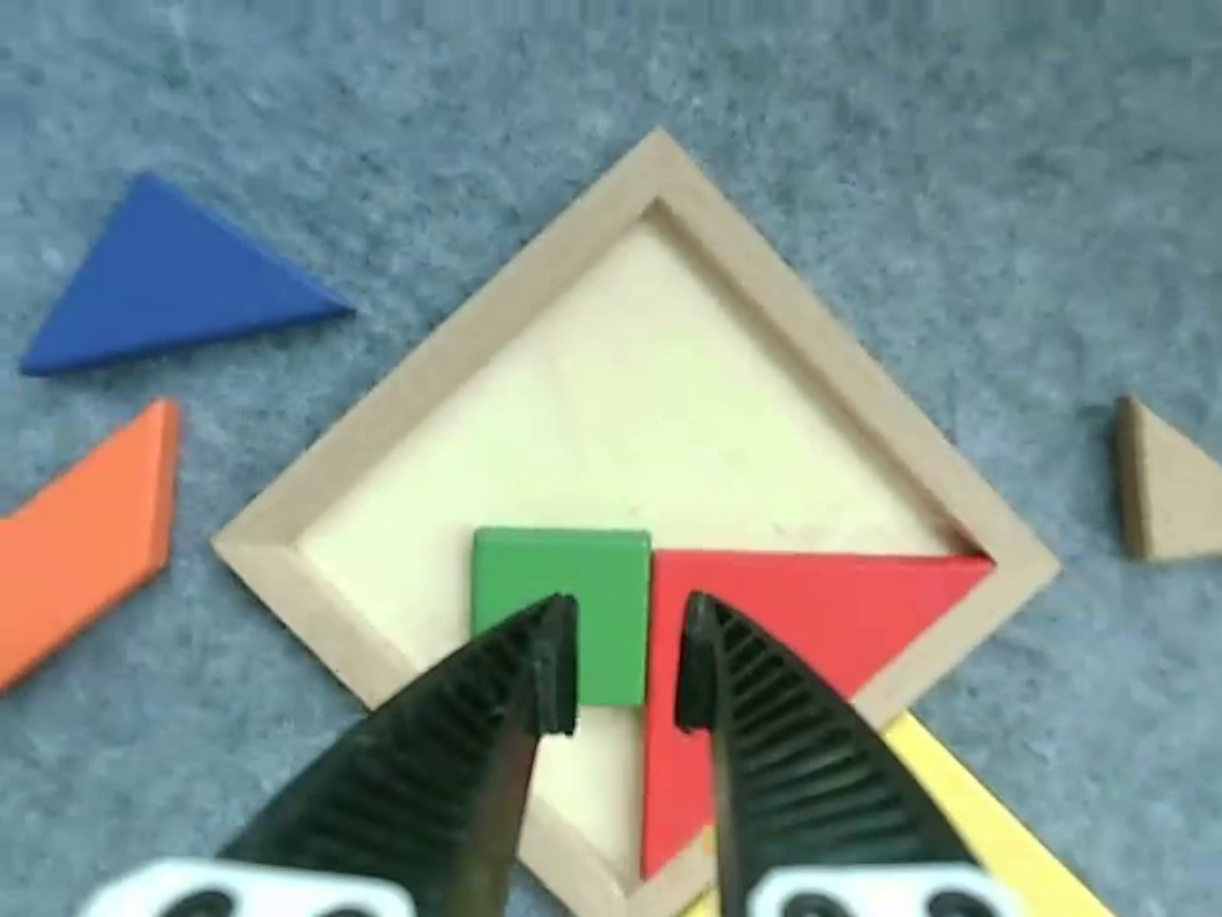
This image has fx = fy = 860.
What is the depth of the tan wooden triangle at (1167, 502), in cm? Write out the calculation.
Physical span ≈ 2.7 cm
Opposite edges: (1167, 423), (1167, 560)
Span in pixels = 560 - 423 = 137 px
Depth = focal length · physical span / span in pixels = 860 · 2.7 / 137 = 16.9 cm
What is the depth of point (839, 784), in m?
0.087
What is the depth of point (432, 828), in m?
0.081
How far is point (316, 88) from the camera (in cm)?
17.5
